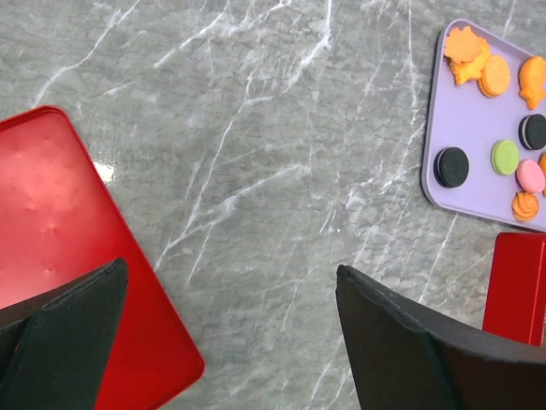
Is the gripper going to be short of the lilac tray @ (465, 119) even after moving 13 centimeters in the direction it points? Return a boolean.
true
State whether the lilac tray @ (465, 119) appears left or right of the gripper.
It's right for the lilac tray @ (465, 119).
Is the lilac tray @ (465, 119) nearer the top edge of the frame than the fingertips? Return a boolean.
True.
